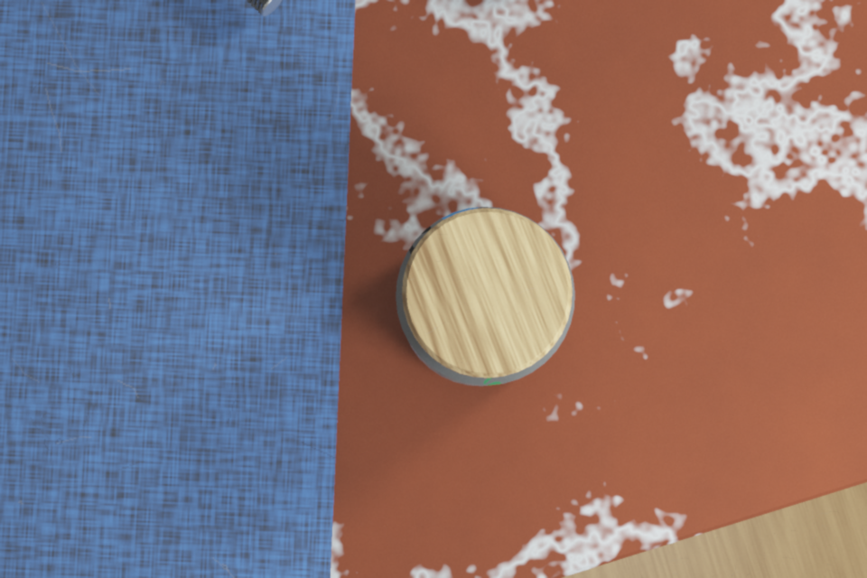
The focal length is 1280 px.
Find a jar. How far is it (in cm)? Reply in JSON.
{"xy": [485, 296], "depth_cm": 54.9}
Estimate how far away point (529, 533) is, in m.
0.638
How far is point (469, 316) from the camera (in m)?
0.548
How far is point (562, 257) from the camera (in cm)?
55.2
